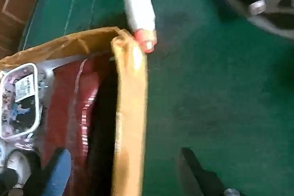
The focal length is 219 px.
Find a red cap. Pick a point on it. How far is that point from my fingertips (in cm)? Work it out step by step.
Where the fingertips would meet: at (125, 154), depth ≈ 12.9 cm
Red cap: at (147, 41), depth ≈ 21.0 cm
Forward = object depth - fingertip depth = 21.0 - 12.9 = 8.1 cm
Right of the fingertips ≈ 2.2 cm
Down from the fingertips ≈ -8.8 cm
Total distance = sqrt(forward^2 + right^2 + down^2) = sqrt(8.1^2 + 2.2^2 + (-8.8)^2) = 12.2 cm
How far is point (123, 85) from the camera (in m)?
0.17
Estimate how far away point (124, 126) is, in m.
0.17
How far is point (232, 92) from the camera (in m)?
0.17
